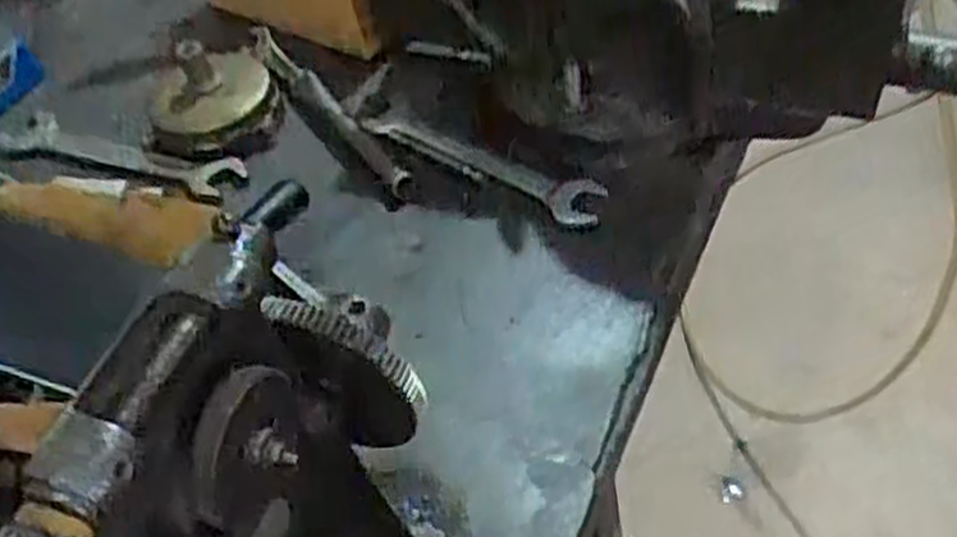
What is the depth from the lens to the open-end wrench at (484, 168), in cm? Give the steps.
Edges: (362, 120), (606, 198)
Real size across the line of sight ≈ 14.9 cm
Size in the image = √((606 - 362)² + (198 - 120)²) = 256 px
Focal length ≈ 960 px
Distance = focal length × real size / size in the image = 960 × 14.9 / 256 = 55.9 cm
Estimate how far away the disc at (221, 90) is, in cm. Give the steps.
Edges: (152, 97), (278, 97)
Real size across the line of sight ≈ 7.6 cm
Size in the image = 278 - 152 = 126 px
Distance = focal length × real size / size in the image = 960 × 7.6 / 126 = 57.9 cm
